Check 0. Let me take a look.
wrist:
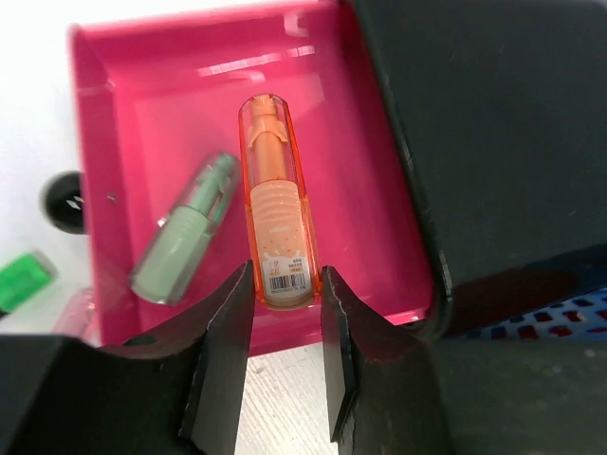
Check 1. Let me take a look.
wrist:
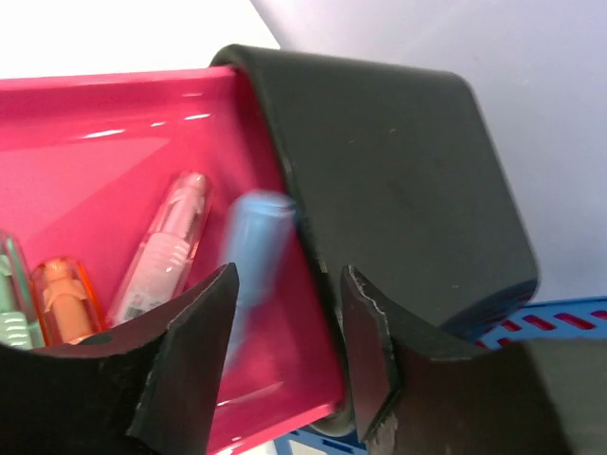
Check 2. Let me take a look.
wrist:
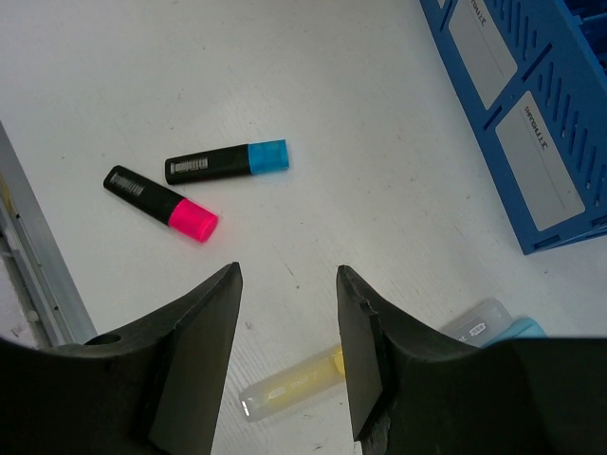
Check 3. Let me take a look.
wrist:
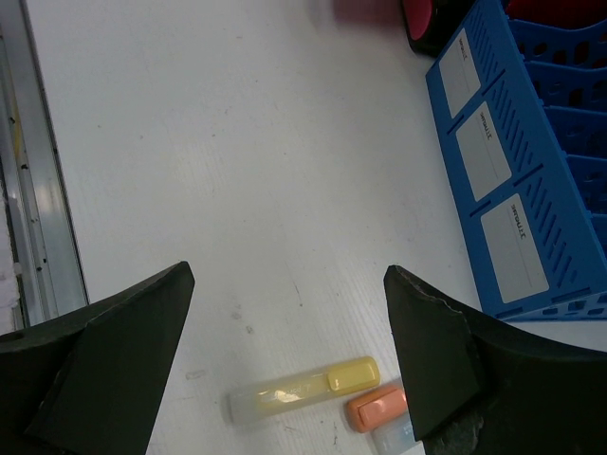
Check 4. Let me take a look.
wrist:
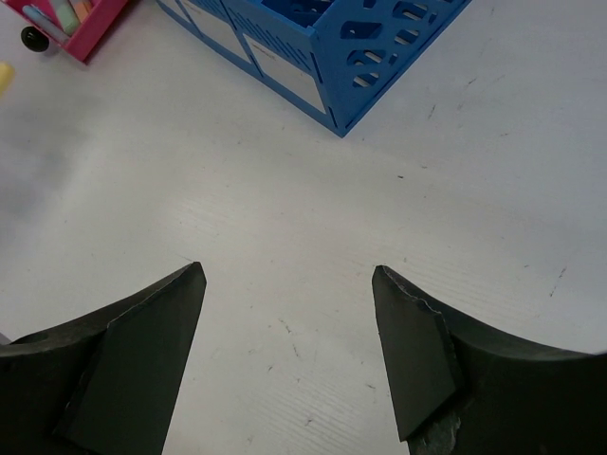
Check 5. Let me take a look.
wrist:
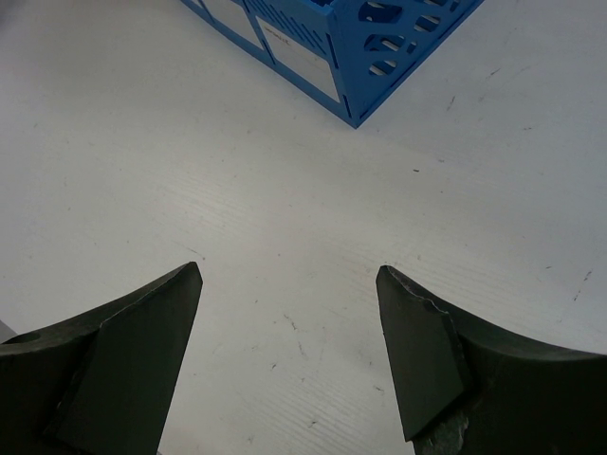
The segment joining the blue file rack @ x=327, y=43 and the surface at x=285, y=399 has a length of 10.2 inches.
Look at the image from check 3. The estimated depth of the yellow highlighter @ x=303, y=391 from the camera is 11.0 inches.
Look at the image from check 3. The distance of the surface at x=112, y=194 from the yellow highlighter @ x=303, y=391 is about 8.9 inches.
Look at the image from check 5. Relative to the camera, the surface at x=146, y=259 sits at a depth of 14.0 inches.
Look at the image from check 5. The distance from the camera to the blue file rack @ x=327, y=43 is 9.7 inches.
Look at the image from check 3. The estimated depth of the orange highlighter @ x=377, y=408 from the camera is 11.0 inches.
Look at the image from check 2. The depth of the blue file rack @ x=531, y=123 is 9.7 inches.
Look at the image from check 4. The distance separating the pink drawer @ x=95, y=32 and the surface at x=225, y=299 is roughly 15.3 inches.
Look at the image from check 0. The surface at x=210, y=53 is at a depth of 7.9 inches.
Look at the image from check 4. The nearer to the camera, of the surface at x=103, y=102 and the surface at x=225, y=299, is the surface at x=225, y=299.
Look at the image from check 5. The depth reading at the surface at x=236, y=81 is 15.4 inches.
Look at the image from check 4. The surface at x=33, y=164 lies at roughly 17.8 inches from the camera.
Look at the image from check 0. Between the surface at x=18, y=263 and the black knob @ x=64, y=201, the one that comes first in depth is the black knob @ x=64, y=201.
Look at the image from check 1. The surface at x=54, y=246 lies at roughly 6.2 inches from the camera.
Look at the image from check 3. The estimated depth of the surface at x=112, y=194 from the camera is 12.4 inches.
